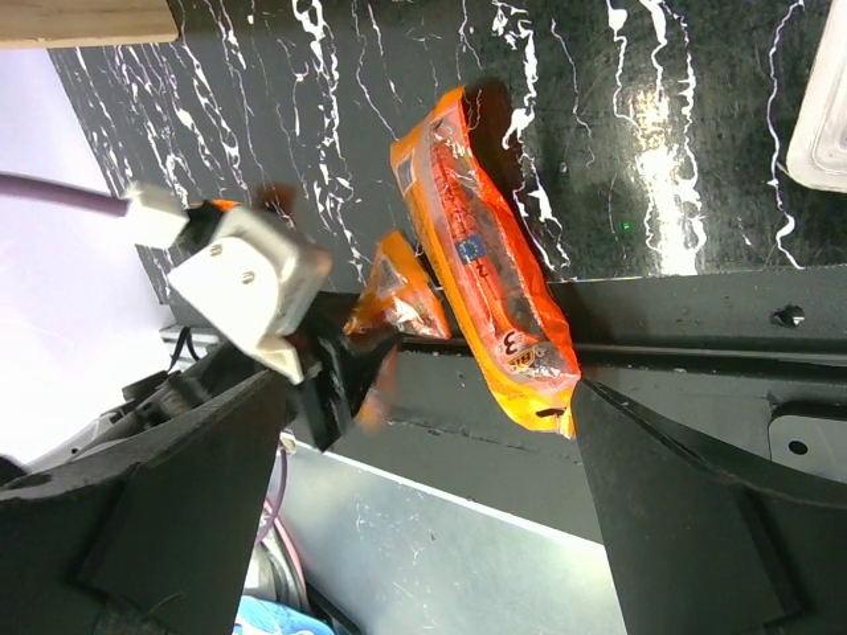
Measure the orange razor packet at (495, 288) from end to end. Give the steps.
Real size ≈ 17.8 cm
Opposite edges: (422, 122), (560, 433)
Apparent size = √((560 − 422)² + (433 − 122)²) = 340 px
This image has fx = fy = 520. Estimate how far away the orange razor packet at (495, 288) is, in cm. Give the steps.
Distance = focal length × real size ÷ apparent size = 520 × 17.8 ÷ 340 = 27.2 cm
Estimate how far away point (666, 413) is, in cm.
24.1
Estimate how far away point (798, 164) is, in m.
0.170
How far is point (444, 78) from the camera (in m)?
0.255
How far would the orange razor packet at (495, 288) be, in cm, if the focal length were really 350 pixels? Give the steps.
Distance = focal length × real size ÷ apparent size = 350 × 17.8 ÷ 340 = 18.3 cm
